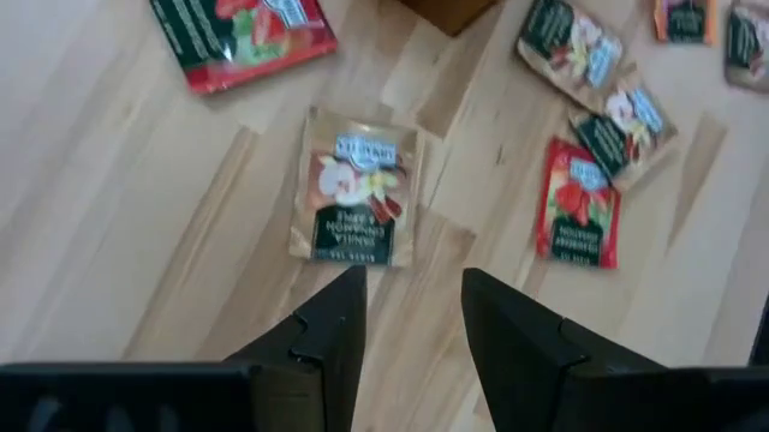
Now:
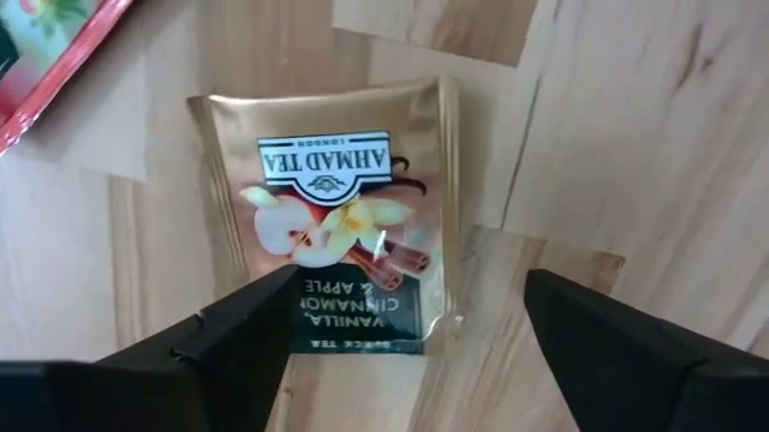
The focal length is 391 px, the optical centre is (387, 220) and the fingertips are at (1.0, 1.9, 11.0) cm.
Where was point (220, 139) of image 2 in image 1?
[318, 128]
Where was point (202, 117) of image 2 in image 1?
[315, 116]
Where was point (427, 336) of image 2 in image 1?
[394, 256]
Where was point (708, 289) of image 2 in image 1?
[507, 256]
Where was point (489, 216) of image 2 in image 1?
[427, 198]
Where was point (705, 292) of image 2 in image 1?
[505, 257]
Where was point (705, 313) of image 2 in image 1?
[506, 268]
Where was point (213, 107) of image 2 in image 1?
[320, 114]
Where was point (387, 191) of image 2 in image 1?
[391, 170]
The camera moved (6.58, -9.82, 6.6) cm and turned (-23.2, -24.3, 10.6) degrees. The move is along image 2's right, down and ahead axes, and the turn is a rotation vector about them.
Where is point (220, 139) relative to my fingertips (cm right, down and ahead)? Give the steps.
Match in image 1: (318, 128)
Lens distortion: small
With the camera's turn undone = (318, 128) rotated by (23.2, 24.3, -10.6) degrees = (454, -70)
Shift in x = 454 - 220 = 234 px
Pixels from centre = 454 - 387 = 67 px
Depth = (focal length · move right - pixels from centre · move ahead) / shift = (391 · 6.58 - 67 · 6.6) / 234 = (2572.78 - 442.2) / 234 = 2130.58 / 234 = 9.1 cm
Right of the camera = (x - centre x) · depth / focal length = (220 - 387) · 9.1 / 391 = -3.9 cm
Down from the camera = (y - centre y) · depth / focal length = (139 - 220) · 9.1 / 391 = -1.9 cm
From the fingertips = (right, down, depth) - fingertips = (-3.9, -1.9, 9.1) - (1.0, 1.9, 11.0) = (-4.9, -3.8, -1.9) cm
Would closing now pinch that exact spot? no
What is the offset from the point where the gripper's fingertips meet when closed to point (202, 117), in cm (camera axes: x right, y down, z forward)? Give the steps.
Match in image 1: (315, 116)
Lens distortion: small
With the camera's turn undone = (315, 116) rotated by (23.2, 24.3, -10.6) degrees = (448, -85)
Shift in x = 448 - 202 = 246 px
Pixels from centre = 448 - 387 = 61 px
Depth = (focal length · move right - pixels from centre · move ahead) / shift = (391 · 6.58 - 61 · 6.6) / 246 = (2572.78 - 402.6) / 246 = 2170.18 / 246 = 8.8 cm
Right of the camera = (x - centre x) · depth / focal length = (202 - 387) · 8.8 / 391 = -4.2 cm
Down from the camera = (y - centre y) · depth / focal length = (117 - 220) · 8.8 / 391 = -2.3 cm
From the fingertips = (right, down, depth) - fingertips = (-4.2, -2.3, 8.8) - (1.0, 1.9, 11.0) = (-5.2, -4.2, -2.2) cm
Would closing now pinch that exact spot? no
